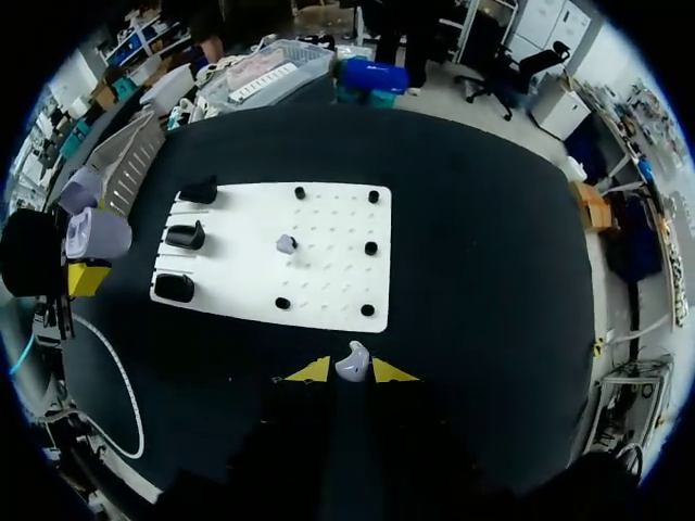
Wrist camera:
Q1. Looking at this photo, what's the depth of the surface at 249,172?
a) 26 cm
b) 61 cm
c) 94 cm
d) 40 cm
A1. a

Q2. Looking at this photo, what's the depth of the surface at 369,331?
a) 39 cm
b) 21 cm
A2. b

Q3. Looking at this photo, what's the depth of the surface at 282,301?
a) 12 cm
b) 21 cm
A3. b

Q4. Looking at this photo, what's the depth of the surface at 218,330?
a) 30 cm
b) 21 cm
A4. b

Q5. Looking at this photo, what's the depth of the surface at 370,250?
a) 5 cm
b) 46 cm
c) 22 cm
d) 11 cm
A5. c

